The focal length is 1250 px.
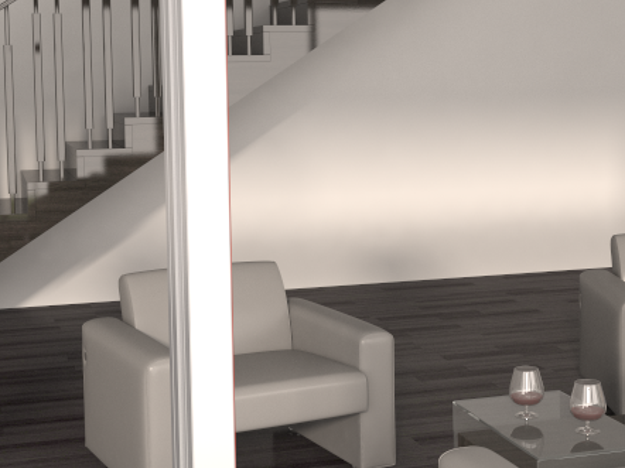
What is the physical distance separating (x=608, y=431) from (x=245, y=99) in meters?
5.00

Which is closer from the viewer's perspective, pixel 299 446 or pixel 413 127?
pixel 299 446

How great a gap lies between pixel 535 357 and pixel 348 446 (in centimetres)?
206

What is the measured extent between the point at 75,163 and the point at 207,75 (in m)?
5.84

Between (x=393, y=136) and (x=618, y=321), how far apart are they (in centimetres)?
385

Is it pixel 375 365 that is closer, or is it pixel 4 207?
pixel 375 365

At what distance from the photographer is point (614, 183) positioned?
30.3 feet

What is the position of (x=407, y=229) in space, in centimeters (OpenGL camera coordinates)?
(68, 3, -886)

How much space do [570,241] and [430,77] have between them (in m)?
1.64

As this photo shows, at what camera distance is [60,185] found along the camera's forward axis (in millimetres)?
7213

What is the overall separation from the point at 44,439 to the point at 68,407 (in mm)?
477

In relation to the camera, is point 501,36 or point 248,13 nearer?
point 248,13

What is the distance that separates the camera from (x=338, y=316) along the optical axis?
15.9ft

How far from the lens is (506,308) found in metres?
7.78

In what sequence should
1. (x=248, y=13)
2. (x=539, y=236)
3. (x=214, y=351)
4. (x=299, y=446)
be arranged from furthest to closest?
(x=539, y=236), (x=248, y=13), (x=299, y=446), (x=214, y=351)

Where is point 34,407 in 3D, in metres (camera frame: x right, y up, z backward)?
(-1.24, -0.77, -5.74)

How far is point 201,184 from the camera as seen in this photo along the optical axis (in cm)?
160

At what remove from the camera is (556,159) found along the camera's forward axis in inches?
358

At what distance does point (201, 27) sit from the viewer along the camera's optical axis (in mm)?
1577

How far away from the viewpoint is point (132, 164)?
24.0 feet

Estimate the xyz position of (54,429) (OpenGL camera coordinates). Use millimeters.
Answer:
(-1078, -814, -5388)

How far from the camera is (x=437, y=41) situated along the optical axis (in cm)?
875

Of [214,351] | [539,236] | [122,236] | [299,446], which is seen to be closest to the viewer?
[214,351]
